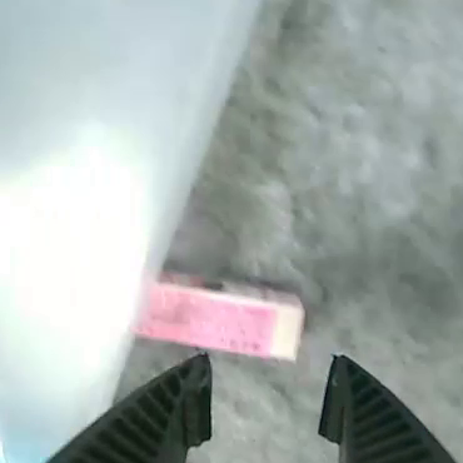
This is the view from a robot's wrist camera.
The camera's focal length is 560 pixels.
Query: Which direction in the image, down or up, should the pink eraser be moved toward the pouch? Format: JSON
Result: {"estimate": "up"}
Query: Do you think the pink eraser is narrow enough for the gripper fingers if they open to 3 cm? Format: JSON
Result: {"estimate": true}
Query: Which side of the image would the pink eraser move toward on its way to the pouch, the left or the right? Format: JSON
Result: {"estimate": "left"}
